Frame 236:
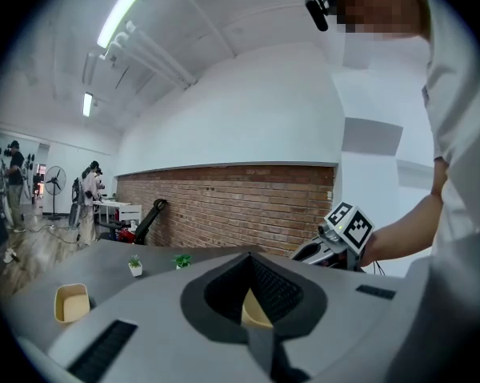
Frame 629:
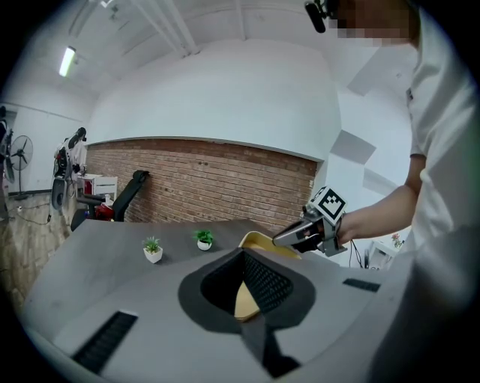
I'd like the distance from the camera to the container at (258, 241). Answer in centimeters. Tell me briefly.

27.6 cm, roughly.

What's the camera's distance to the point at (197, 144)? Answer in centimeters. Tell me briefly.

The point at (197, 144) sits about 110.7 cm away.

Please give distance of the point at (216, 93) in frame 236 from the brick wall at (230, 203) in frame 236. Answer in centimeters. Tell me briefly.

Straight line: 130.5 cm.

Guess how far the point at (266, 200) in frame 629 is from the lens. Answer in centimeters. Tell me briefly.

104.7 cm from the camera.

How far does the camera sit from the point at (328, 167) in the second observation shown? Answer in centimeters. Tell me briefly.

Approximately 77.1 cm.

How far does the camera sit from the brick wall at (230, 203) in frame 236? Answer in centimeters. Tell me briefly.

Maybe 112.2 cm.

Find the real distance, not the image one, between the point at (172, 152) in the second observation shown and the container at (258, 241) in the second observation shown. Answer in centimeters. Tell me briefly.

Just about 134.5 cm.

